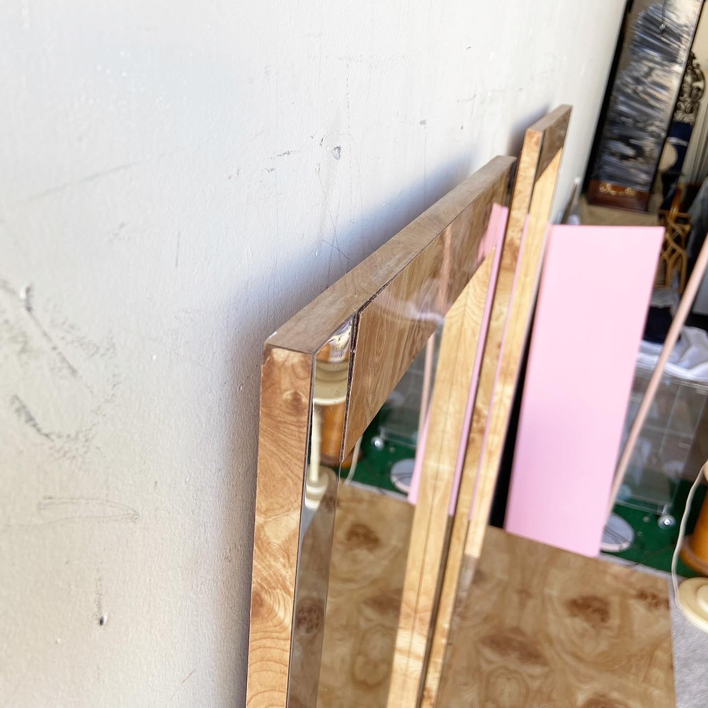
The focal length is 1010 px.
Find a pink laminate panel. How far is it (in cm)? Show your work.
Pixel: (578, 381)
Edges: (550, 543), (606, 228)
Size in pixels = √((606 − 550)² + (543 − 228)²) = 320 px
Actual size ≈ 75.0 cm
Distance from the camera = focal length × actual size / size in pixels = 1010 × 75.0 / 320 = 236.7 cm
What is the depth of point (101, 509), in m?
0.76
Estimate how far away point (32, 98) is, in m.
0.68
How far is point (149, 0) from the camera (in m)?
0.72
